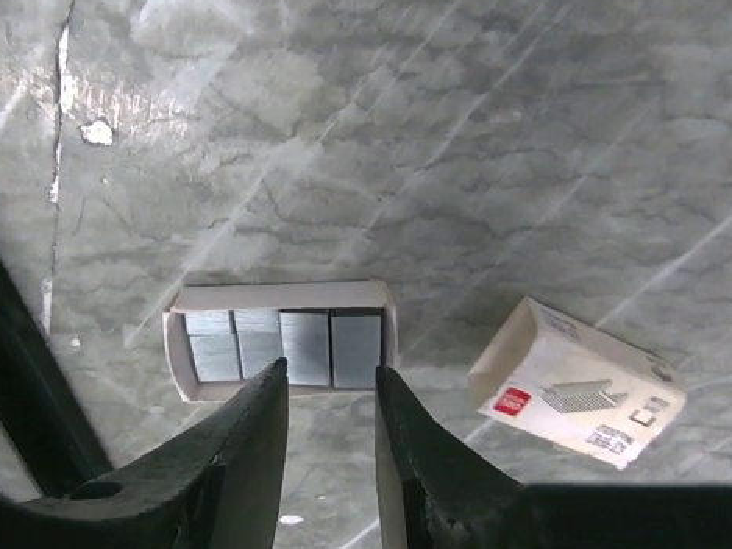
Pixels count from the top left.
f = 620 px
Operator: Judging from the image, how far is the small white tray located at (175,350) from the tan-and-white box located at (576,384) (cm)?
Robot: 11.0cm
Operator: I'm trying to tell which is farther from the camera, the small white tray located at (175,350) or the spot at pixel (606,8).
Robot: the small white tray located at (175,350)
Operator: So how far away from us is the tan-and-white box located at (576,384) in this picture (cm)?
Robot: 16.9cm
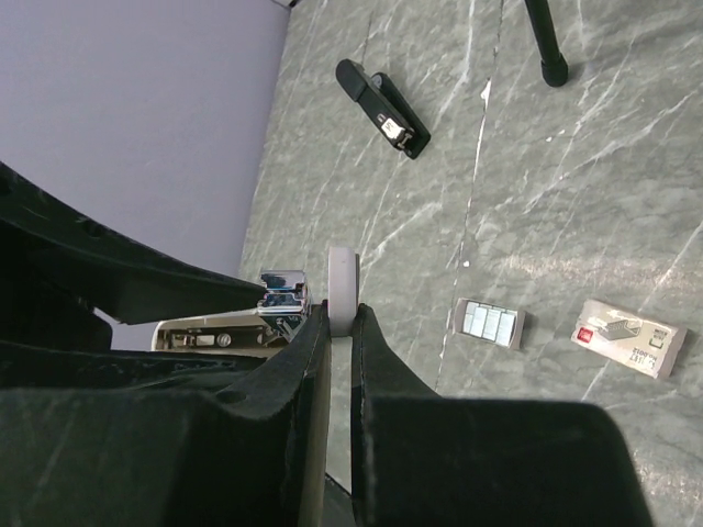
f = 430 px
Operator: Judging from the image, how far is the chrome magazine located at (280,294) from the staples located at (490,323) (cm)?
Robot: 23.1cm
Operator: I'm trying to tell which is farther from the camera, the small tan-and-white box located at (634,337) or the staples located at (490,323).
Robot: the staples
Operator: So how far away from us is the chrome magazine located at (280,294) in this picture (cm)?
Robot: 15.6cm
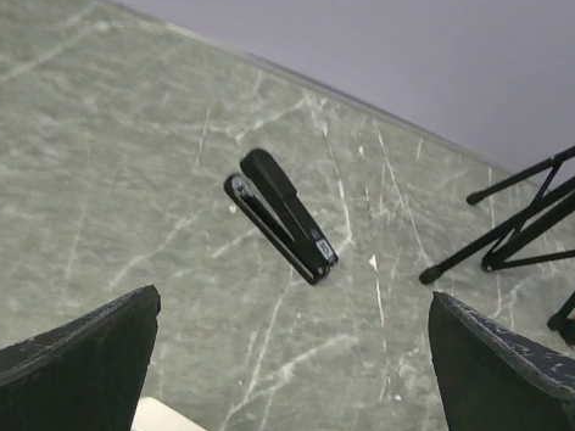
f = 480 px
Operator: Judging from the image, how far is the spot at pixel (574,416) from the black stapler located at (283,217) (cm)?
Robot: 43.3cm
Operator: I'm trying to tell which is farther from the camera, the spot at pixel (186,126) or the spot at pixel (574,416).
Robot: the spot at pixel (186,126)
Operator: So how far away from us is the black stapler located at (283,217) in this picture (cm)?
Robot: 49.3cm
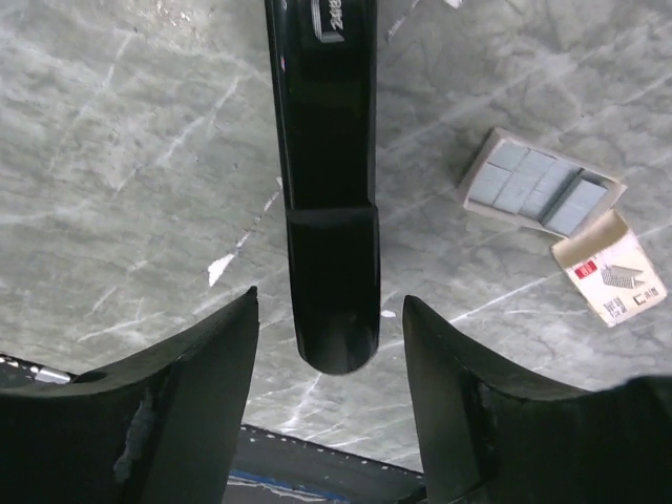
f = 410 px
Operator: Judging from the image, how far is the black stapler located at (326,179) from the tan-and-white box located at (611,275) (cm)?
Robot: 14.7cm
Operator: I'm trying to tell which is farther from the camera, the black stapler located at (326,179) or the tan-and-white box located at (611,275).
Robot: the tan-and-white box
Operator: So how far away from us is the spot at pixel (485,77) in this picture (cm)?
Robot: 14.2cm
